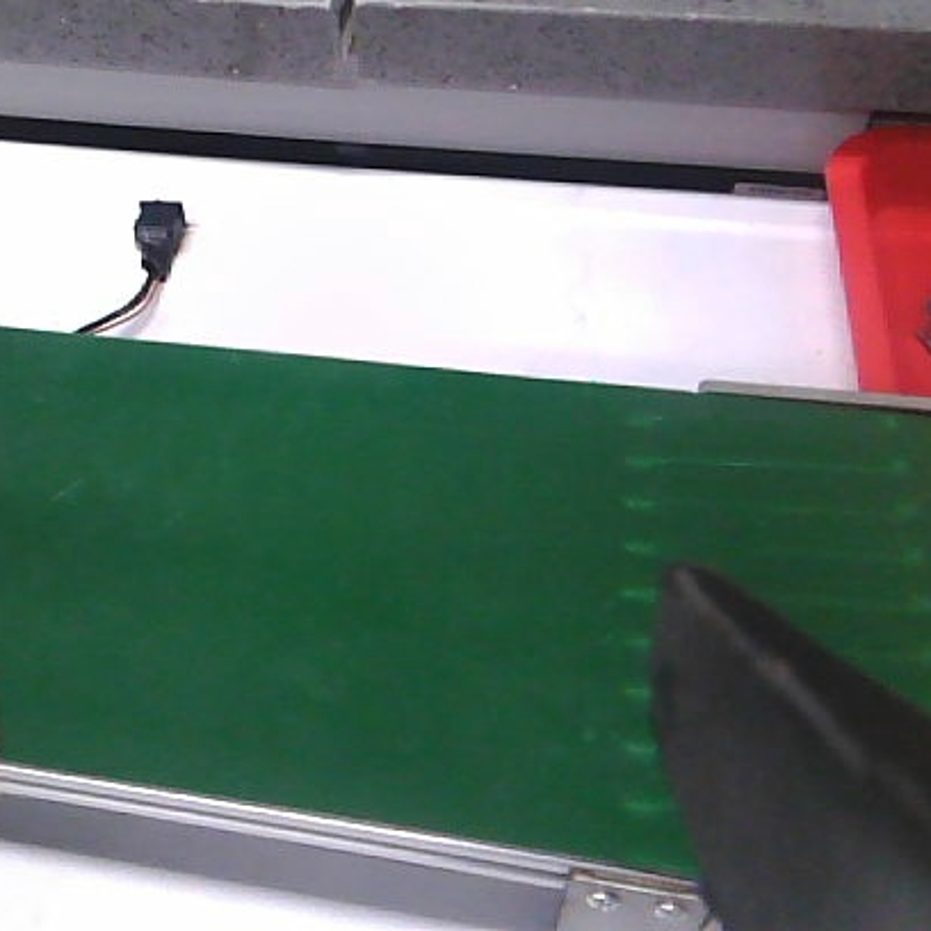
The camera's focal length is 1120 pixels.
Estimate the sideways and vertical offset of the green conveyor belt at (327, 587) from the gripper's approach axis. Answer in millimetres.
It's 1 mm right and 102 mm down.
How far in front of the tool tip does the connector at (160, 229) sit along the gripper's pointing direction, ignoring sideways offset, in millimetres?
Around 387 mm forward.
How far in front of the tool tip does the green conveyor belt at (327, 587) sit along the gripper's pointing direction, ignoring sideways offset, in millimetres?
Around 177 mm forward.
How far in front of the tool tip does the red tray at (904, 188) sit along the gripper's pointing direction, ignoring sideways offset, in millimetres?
Around 374 mm forward.
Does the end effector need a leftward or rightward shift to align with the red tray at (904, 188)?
The red tray at (904, 188)? right.
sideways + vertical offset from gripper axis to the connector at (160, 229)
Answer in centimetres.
Move the gripper 7 cm left and 5 cm down.
